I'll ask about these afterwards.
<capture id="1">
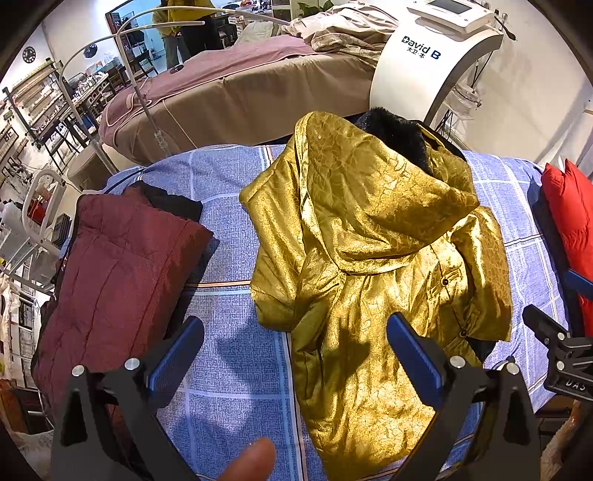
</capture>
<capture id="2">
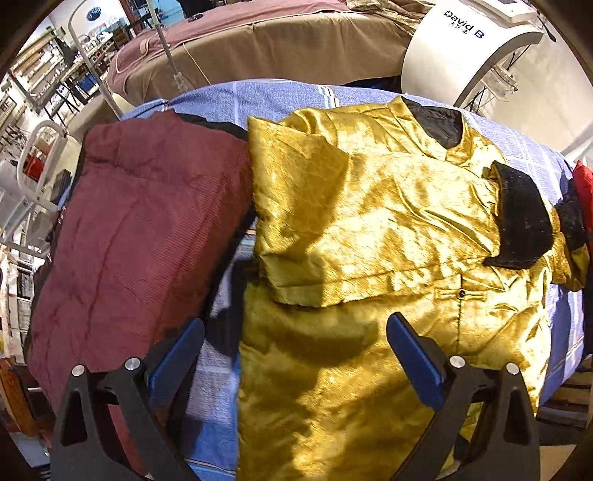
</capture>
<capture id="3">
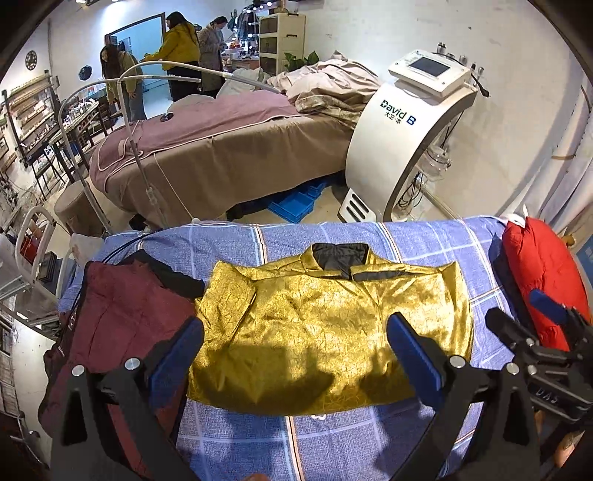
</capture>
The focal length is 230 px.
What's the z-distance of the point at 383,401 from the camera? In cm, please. Approx. 30.2 centimetres
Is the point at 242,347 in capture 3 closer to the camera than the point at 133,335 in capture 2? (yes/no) No
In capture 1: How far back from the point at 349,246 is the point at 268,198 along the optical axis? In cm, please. Approx. 8.3 centimetres
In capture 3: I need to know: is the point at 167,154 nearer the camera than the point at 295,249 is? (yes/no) No
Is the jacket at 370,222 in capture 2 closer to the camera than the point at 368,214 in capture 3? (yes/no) Yes
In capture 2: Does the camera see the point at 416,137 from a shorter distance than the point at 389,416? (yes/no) No
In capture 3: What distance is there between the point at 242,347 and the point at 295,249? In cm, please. Approx. 25.3 centimetres
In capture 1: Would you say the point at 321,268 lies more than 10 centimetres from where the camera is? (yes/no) Yes
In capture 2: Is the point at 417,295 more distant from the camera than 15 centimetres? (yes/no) Yes
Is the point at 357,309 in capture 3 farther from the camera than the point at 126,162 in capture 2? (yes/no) Yes
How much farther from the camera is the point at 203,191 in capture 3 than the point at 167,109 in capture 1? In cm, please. 34.2 centimetres
